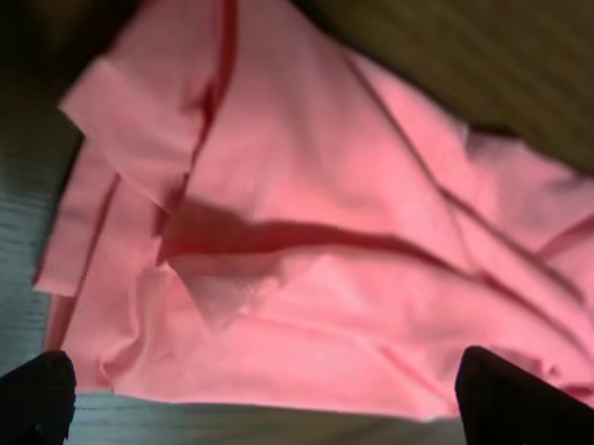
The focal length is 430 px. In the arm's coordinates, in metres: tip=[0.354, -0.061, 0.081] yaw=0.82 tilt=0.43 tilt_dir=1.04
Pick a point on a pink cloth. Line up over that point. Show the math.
Pink cloth: pixel (310, 237)
Going straight down, the gripper lands at: (190, 270)
Error right in the picture ≈ 0.051 m
Error up in the picture ≈ -0.002 m
Picture right, in the arm's axes = (cos(yaw), sin(yaw)) = (cos(0.82), sin(0.82)) = (0.682, 0.731)
Picture up, in the arm's axes = (-sin(yaw), cos(yaw)) = (-0.731, 0.682)
Move = error right × picture right + error up × picture up = 0.051 × (0.682, 0.731) + (-0.002) × (-0.731, 0.682) = (0.036, 0.036) m
Goal = tip + move = (0.354, -0.061) + (0.036, 0.036) = (0.390, -0.025) m
Length of the move = √(0.036² + 0.036²) = 0.051 m
Lined up before the move (within 0.02 m)? 0.051 ≥ 0.02, so no
